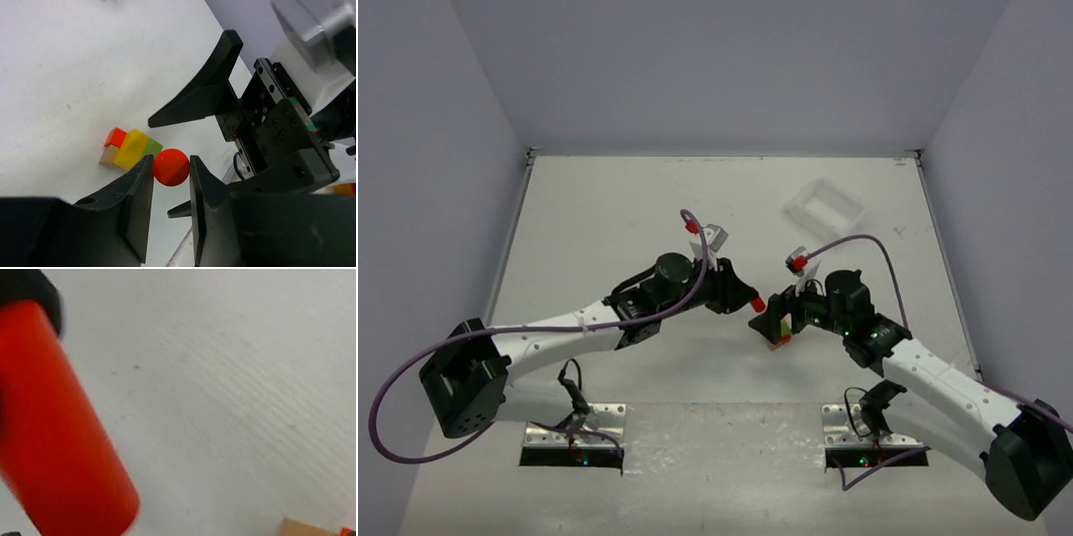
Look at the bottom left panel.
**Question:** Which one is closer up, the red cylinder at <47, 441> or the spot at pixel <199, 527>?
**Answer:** red cylinder at <47, 441>

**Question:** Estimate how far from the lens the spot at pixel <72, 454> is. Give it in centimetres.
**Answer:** 10.1

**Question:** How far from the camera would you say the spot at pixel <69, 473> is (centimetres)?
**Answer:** 10.1

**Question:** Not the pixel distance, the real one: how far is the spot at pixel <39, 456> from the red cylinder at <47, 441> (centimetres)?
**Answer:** 0.3

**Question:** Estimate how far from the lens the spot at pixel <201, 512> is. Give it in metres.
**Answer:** 0.272

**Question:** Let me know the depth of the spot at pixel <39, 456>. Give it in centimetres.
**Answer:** 9.9

